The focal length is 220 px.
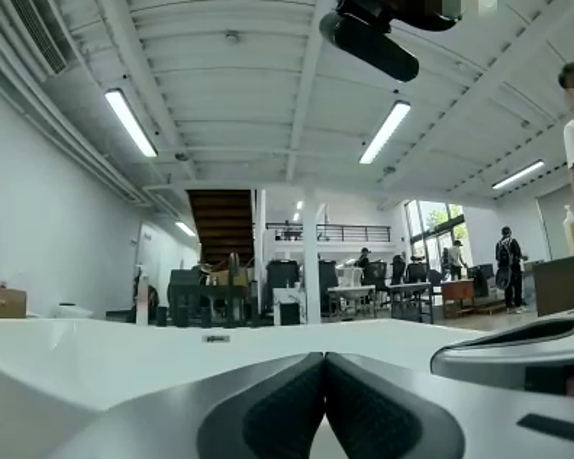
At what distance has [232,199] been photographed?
444.7 centimetres

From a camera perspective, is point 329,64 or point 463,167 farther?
point 463,167

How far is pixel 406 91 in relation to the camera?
209.5 cm

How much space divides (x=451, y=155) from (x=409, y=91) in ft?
5.700

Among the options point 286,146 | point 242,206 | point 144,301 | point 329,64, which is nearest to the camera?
point 144,301

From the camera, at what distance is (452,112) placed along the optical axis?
6.977 ft

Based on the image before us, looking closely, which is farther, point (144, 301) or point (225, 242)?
point (225, 242)

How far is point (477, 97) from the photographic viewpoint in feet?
5.710

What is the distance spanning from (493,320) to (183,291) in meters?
4.921

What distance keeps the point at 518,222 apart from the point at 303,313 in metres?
5.491

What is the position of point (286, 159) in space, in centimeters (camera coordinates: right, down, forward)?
(-2.6, -116.2, 361.2)

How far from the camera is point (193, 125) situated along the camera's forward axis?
281.5cm

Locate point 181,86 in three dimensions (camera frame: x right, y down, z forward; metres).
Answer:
(-1.217, -1.611, 2.194)

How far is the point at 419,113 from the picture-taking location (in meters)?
2.366

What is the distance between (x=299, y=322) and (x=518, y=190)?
5889 millimetres

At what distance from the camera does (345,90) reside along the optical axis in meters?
2.220

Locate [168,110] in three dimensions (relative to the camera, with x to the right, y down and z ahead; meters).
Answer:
(-1.525, -1.504, 2.526)

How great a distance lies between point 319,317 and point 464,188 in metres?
4.145

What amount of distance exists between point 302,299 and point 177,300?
69.73 inches

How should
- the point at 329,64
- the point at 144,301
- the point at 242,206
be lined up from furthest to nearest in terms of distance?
the point at 242,206 > the point at 329,64 > the point at 144,301

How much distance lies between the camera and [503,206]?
12.859 ft

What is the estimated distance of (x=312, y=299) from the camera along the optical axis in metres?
3.368
